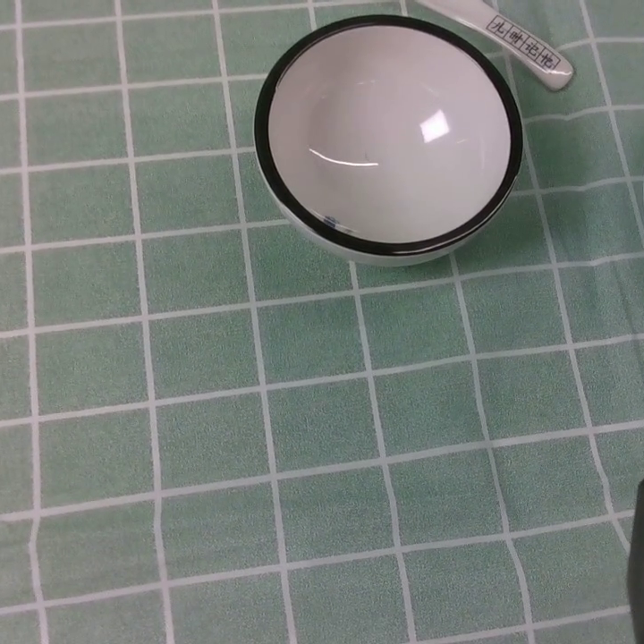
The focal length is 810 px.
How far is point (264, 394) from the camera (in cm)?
35.5
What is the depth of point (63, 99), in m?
0.39
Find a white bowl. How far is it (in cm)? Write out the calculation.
Position in the image: (386, 119)
Endpoints: (294, 45), (478, 229)
Span in pixels = √((478 − 294)² + (229 − 45)²) = 260 px
Actual span ≈ 11.2 cm
Depth = focal length × actual span ÷ span in pixels = 810 × 11.2 ÷ 260 = 34.9 cm
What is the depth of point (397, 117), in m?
0.37
